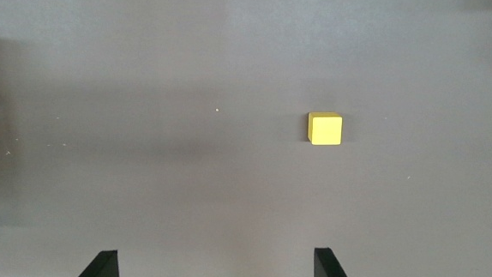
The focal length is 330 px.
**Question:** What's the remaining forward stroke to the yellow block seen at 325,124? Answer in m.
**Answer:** Roughly 0.408 m.

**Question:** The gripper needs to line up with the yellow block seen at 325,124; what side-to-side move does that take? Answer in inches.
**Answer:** 6.4 in right.

